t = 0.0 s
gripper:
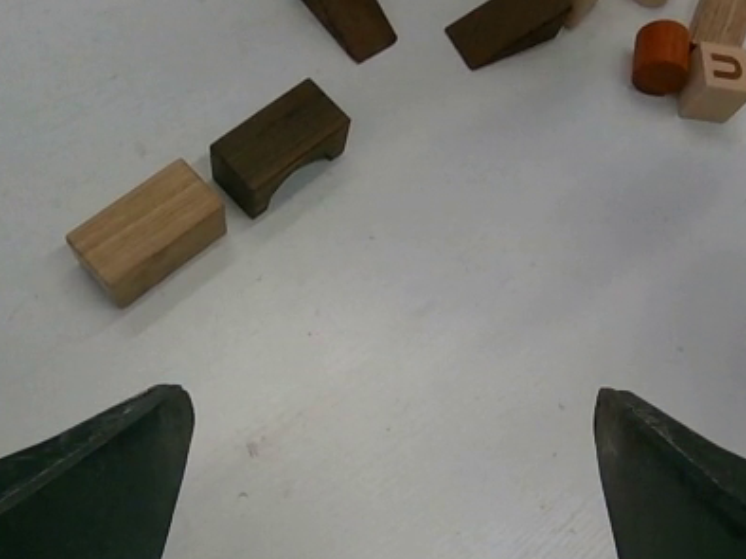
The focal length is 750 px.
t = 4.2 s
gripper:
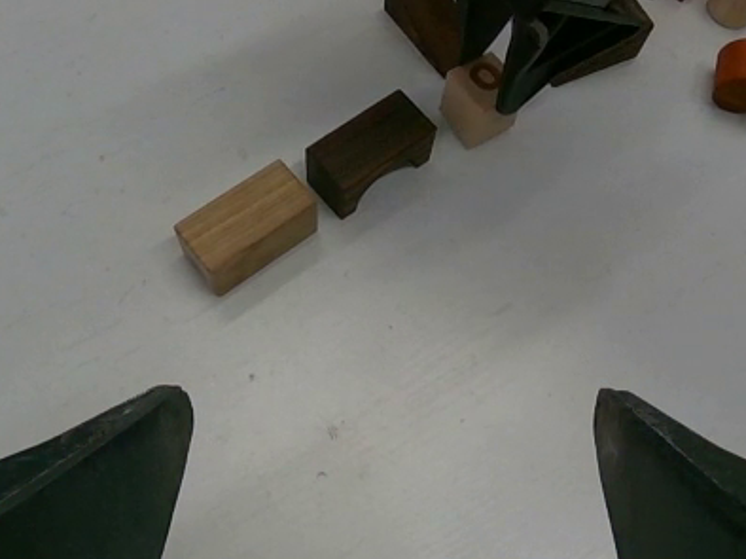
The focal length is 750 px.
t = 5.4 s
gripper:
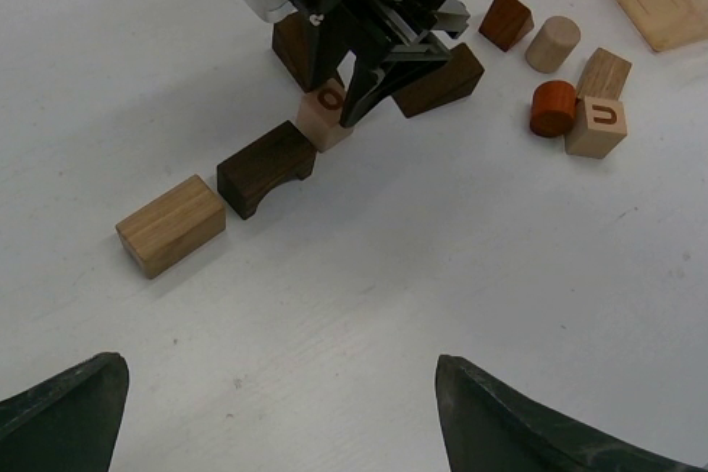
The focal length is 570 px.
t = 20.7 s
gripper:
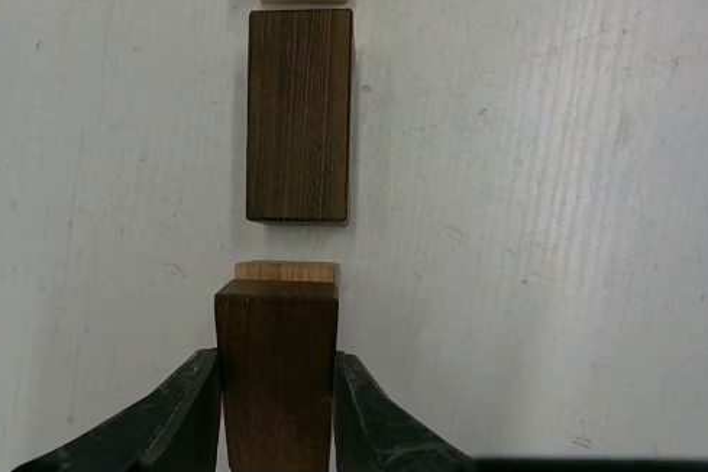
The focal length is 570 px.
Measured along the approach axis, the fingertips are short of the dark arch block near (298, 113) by 0.063 m.
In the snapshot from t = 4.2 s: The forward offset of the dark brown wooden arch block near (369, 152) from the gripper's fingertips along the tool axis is 0.207 m.
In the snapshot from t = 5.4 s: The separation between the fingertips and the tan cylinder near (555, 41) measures 0.400 m.
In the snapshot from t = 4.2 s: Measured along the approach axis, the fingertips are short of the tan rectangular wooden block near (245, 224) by 0.164 m.
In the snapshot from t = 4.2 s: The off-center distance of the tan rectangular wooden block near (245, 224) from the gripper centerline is 0.073 m to the left.
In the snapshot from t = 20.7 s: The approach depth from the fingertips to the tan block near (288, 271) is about 0.028 m.
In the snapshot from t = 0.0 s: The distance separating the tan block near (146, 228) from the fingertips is 0.199 m.
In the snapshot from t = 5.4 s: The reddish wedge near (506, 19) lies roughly 0.402 m from the fingertips.
